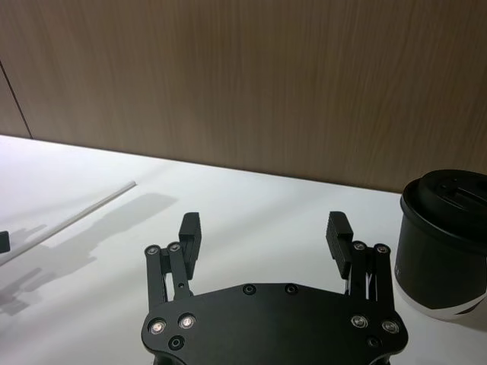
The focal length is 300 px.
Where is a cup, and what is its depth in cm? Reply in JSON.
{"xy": [445, 236], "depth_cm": 19.9}
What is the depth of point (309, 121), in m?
0.389
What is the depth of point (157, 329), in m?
0.109
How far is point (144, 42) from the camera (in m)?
0.411
